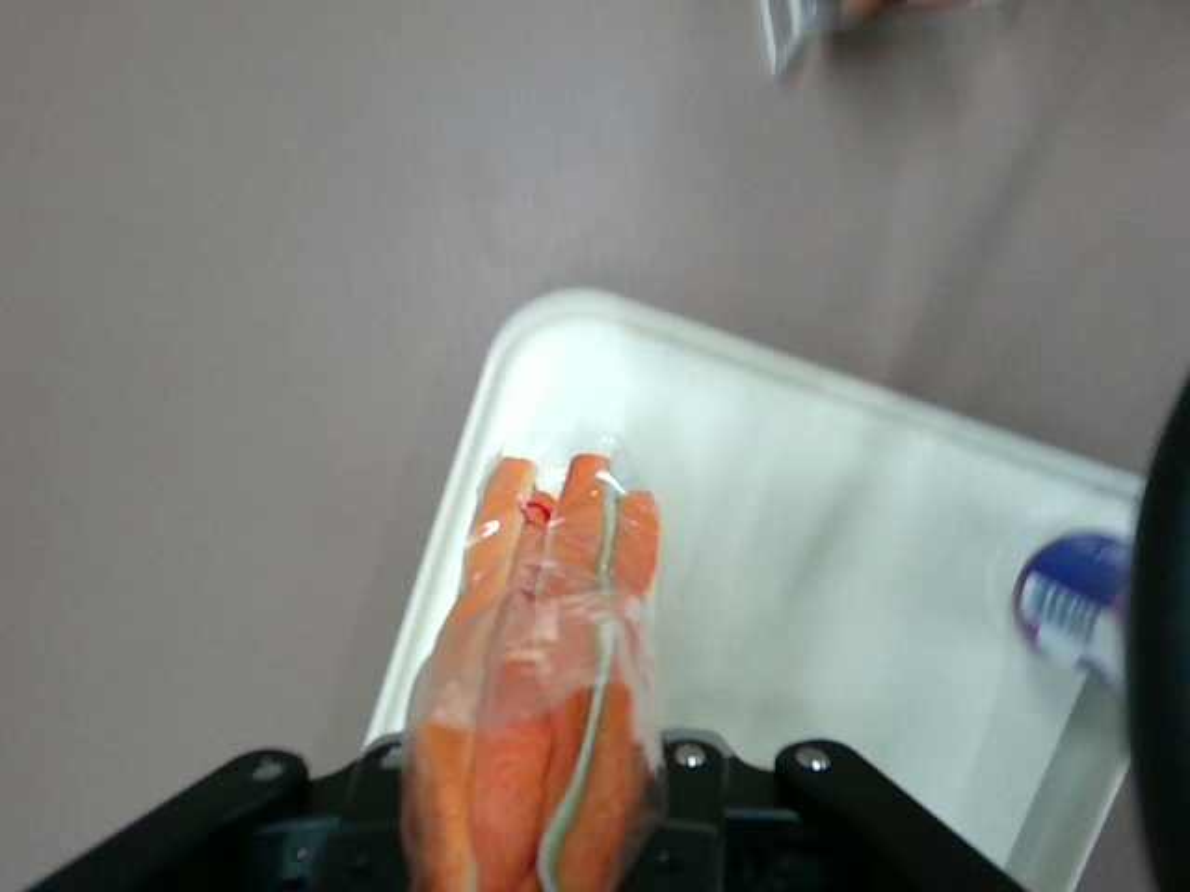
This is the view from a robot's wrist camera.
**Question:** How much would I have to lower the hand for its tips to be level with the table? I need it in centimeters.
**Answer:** 11.1

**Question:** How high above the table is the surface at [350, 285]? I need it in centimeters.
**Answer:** 0.0

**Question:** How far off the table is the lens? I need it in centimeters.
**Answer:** 26.0

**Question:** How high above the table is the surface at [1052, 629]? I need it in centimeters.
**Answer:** 2.0

